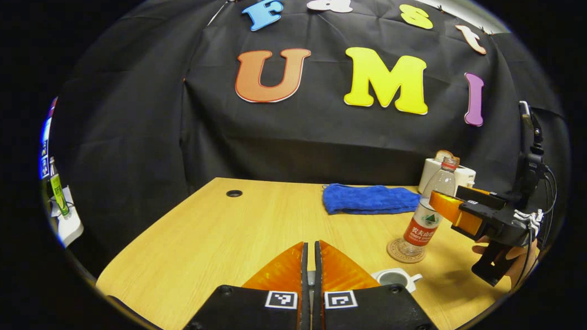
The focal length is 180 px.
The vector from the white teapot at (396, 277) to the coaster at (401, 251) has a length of 0.140 m.
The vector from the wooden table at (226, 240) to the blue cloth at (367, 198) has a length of 0.392 m.
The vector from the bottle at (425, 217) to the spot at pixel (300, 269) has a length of 0.243 m.
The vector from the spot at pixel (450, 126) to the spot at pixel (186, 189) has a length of 1.186 m.
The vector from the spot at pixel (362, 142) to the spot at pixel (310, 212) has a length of 0.348 m.
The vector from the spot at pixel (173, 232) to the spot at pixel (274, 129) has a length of 0.504 m.
